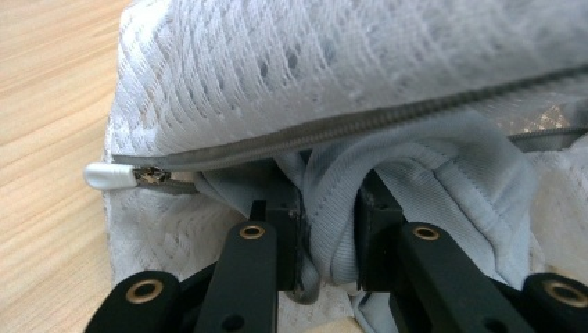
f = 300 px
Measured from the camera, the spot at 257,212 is 8.4 centimeters away.
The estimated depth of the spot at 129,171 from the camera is 9.6 centimeters.
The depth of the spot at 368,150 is 8.3 centimeters.
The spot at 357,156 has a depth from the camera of 8.2 centimeters.
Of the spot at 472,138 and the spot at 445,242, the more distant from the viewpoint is the spot at 472,138.
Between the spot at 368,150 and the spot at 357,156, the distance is 0.4 centimeters.
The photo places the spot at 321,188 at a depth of 8.3 centimeters.
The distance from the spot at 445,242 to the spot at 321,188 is 3.3 centimeters.
